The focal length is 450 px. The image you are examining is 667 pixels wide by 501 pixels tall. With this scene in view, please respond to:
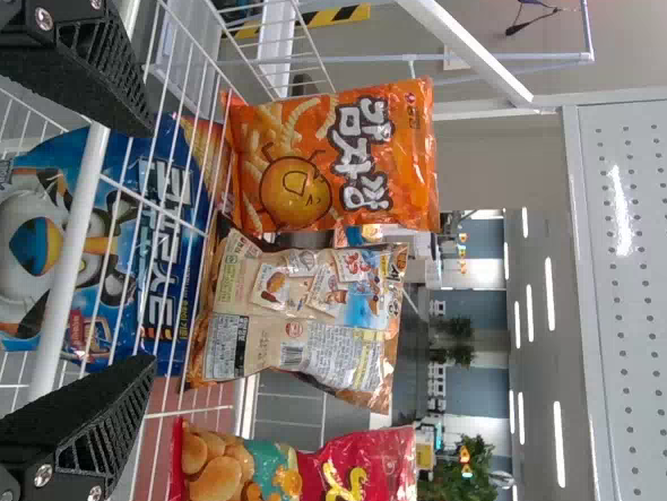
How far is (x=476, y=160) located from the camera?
72.96 inches

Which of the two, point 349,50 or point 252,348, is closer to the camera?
point 252,348

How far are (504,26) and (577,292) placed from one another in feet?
5.31

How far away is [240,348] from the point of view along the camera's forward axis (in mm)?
394

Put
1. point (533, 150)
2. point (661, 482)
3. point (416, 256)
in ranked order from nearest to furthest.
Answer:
point (661, 482)
point (533, 150)
point (416, 256)

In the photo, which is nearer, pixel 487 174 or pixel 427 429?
pixel 487 174

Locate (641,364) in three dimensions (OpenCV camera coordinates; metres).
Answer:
(0.268, 0.100, 0.387)

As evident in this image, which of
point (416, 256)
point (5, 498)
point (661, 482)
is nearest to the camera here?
point (5, 498)

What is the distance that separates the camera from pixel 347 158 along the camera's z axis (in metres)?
0.46

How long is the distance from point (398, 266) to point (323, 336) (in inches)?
4.39

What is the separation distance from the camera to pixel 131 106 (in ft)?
0.48

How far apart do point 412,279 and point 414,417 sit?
8.891ft

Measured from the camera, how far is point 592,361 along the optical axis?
0.40 m

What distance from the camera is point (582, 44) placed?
154.5 centimetres

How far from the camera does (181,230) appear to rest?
1.474ft

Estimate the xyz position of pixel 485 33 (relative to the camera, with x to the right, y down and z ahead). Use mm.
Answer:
(592, -848, 1715)

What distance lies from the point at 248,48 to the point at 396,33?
2.234 feet

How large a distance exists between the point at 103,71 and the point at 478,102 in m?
0.45

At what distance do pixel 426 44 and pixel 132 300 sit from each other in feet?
5.68

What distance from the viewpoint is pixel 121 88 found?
5.40 inches

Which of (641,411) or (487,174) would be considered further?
(487,174)

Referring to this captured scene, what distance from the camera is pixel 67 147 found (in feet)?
1.47

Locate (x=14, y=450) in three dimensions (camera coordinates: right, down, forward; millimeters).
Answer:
(-71, 45, 99)
